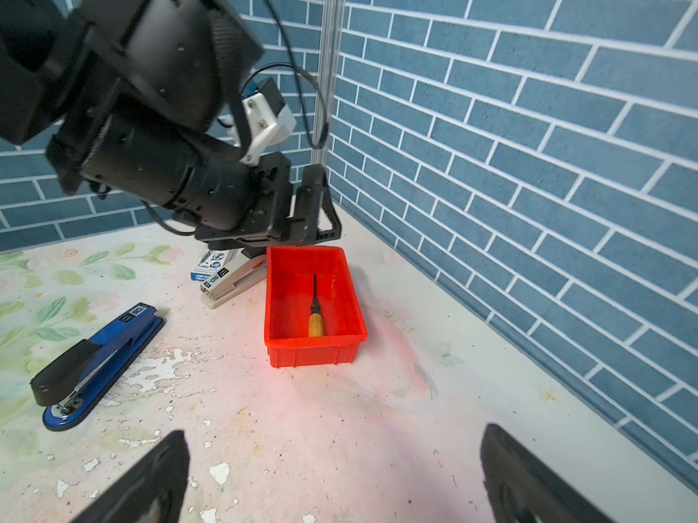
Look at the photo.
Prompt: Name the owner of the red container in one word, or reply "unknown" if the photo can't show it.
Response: Unknown

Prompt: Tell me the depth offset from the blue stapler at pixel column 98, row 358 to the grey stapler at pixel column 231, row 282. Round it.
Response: ~15 cm

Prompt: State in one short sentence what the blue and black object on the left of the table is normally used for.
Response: It is used for fastening sheets of paper together with staples.

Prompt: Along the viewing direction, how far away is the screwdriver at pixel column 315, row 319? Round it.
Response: ~44 cm

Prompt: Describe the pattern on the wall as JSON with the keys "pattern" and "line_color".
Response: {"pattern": "brick", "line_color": "white"}

